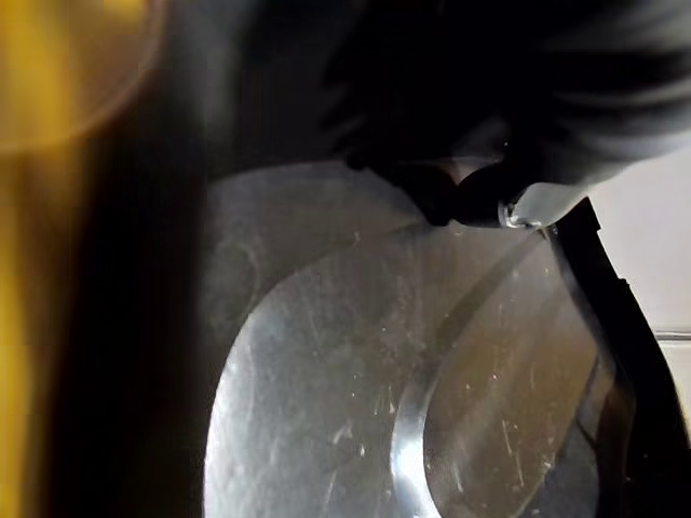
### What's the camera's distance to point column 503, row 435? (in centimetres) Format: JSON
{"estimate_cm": 12.2}

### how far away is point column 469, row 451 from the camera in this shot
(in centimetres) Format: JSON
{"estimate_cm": 11.1}

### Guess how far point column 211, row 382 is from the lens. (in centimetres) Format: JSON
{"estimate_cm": 6.5}

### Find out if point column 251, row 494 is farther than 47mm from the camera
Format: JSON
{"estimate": true}

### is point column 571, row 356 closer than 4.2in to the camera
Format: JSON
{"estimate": false}

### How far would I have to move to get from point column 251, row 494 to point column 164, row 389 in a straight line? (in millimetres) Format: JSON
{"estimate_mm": 28}

